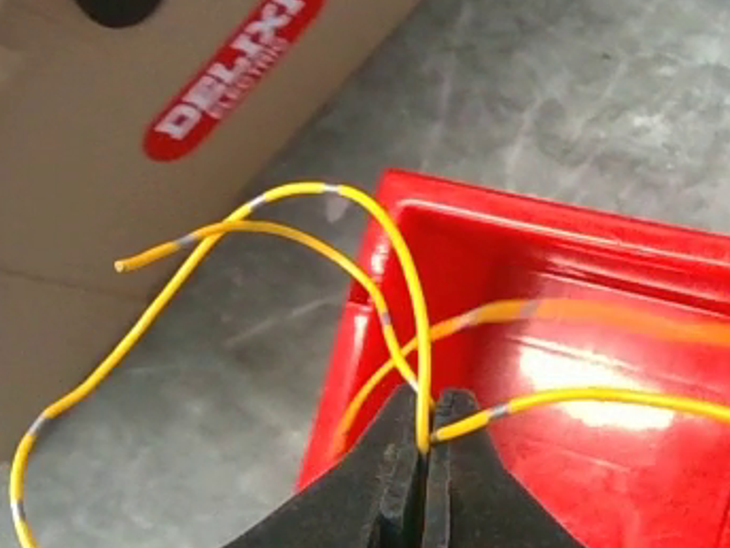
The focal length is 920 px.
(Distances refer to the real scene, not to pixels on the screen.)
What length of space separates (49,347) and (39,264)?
0.05 meters

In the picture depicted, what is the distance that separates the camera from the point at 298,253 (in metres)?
0.35

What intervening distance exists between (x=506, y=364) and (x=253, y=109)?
121mm

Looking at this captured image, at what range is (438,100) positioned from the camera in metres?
0.34

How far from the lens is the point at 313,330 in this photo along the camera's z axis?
1.139 feet

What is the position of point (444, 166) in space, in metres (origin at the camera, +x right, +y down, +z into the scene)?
(0.030, -0.039, 0.335)

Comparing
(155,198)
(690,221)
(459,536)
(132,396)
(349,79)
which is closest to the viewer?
(459,536)

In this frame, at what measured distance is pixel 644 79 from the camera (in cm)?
30.8

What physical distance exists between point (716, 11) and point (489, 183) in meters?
0.10

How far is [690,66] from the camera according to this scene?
0.30m

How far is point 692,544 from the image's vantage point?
10.82 inches

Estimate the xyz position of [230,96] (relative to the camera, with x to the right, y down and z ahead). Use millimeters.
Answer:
(-42, -57, 304)

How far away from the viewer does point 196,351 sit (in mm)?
367

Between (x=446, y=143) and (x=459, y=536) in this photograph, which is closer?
(x=459, y=536)

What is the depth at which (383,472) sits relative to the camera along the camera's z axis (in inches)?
4.07

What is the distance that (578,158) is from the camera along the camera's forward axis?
0.31 m

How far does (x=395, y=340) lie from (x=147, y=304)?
0.16 metres

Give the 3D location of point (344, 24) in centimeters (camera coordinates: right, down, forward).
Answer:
(-0.6, -8.4, 31.6)

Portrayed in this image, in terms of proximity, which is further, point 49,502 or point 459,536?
point 49,502

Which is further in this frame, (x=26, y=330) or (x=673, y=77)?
(x=26, y=330)

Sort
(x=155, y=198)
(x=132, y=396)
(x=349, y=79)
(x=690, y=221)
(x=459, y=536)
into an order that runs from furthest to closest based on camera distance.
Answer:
1. (x=132, y=396)
2. (x=349, y=79)
3. (x=155, y=198)
4. (x=690, y=221)
5. (x=459, y=536)

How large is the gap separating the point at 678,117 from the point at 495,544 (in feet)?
0.82

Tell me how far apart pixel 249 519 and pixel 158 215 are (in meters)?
0.12
